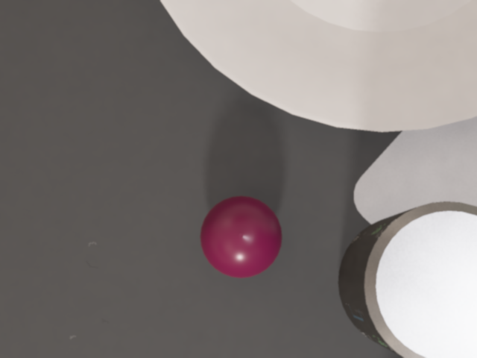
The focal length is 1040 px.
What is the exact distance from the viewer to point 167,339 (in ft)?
1.716

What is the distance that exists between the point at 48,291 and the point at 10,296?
2.0cm

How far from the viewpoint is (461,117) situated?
507 mm

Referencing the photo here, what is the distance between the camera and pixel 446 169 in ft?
1.737

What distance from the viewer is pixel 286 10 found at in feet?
1.742

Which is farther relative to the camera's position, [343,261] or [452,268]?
[343,261]

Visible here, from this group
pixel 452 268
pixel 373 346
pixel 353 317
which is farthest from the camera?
pixel 373 346

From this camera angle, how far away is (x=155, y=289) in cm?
52.5

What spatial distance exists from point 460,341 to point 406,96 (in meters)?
0.153

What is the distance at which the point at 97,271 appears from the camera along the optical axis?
20.72 inches

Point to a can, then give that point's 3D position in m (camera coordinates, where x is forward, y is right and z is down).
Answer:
(416, 281), at (0.403, 0.069, 0.040)

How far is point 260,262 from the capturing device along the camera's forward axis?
0.494 metres

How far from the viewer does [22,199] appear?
530mm

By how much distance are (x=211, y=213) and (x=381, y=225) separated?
0.095m

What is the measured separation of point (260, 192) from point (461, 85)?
0.371 ft

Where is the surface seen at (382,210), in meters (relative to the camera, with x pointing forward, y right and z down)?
(0.528, 0.073, 0.016)

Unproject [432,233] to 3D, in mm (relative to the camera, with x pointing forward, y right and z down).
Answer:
(405, 75, 21)

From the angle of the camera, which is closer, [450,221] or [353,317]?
[450,221]
